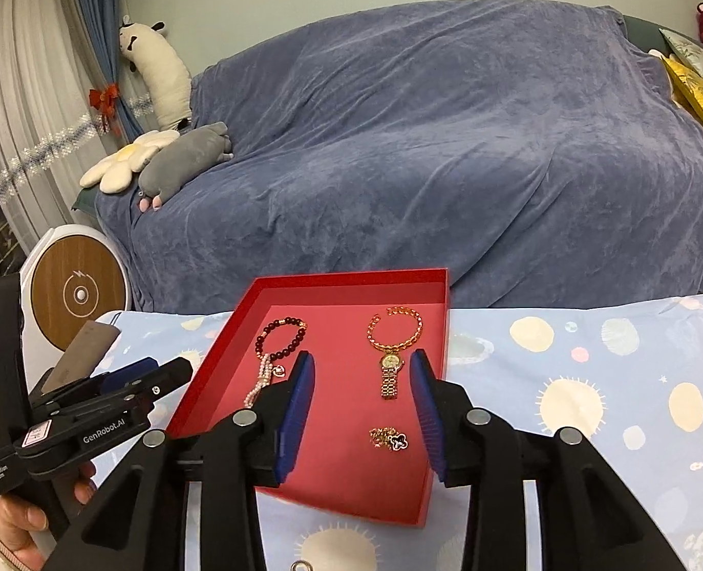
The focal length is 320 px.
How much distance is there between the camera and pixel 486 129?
714 mm

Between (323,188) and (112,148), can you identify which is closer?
(323,188)

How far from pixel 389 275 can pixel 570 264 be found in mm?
542

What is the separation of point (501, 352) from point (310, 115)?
3.409ft

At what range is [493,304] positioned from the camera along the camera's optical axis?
0.704 metres

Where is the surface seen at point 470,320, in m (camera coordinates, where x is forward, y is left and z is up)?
(0.313, -0.125, -0.037)

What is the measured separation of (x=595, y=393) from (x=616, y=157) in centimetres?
63.8

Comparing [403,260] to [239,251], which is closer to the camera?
[403,260]

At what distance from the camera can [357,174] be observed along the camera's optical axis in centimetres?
71.7

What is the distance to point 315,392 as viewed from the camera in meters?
0.298

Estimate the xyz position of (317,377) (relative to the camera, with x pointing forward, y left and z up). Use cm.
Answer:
(31.2, 3.5, -9.4)

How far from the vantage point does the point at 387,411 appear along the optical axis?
0.865 ft

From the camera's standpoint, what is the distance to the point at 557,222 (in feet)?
1.927

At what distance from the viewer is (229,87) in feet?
3.875

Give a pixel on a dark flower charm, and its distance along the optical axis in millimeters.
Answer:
[401,443], 236 millimeters

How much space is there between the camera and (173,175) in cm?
98.8

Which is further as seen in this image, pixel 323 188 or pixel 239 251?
pixel 239 251

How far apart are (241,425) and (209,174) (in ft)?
3.858
